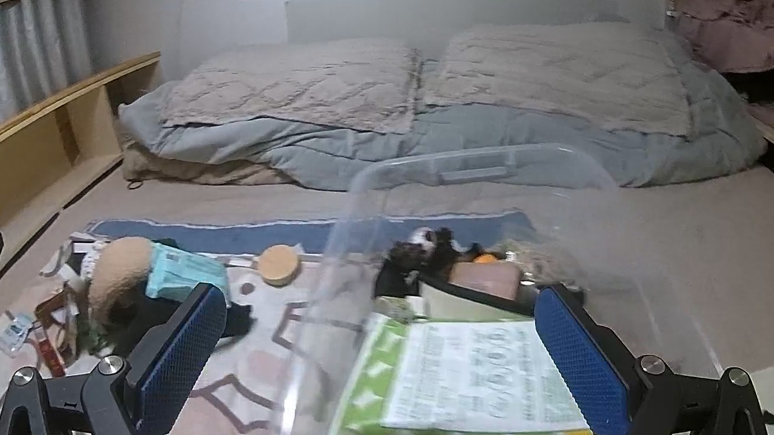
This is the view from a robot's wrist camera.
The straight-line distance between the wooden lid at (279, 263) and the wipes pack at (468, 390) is 41.6 centimeters.
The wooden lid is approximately 7.4 centimeters in width.
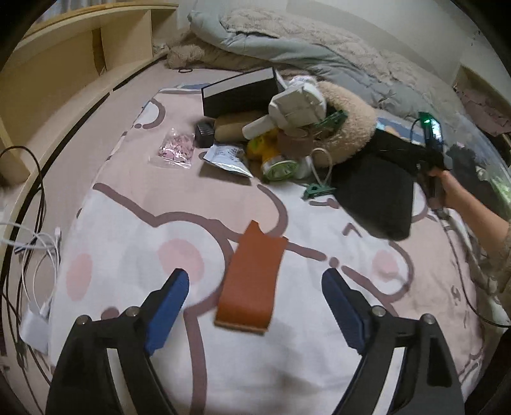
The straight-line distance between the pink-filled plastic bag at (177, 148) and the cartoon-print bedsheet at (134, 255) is 16.2 centimeters.
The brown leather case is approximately 4.5 centimeters in width.
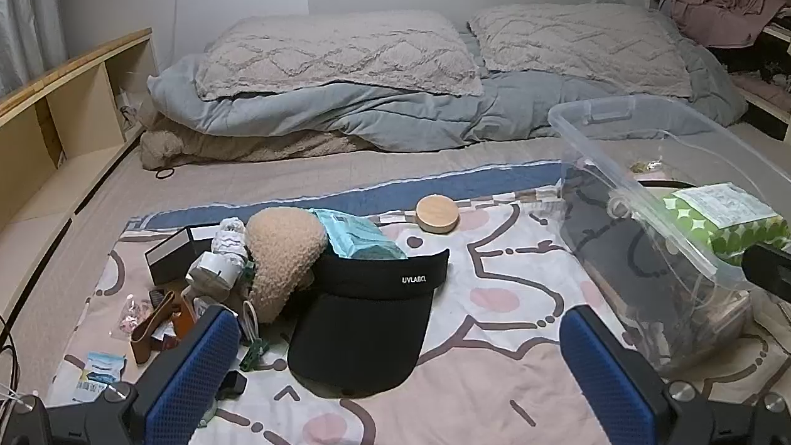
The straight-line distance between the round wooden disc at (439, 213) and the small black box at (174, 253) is 39.0 centimeters.
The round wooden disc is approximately 6.9 centimeters in width.
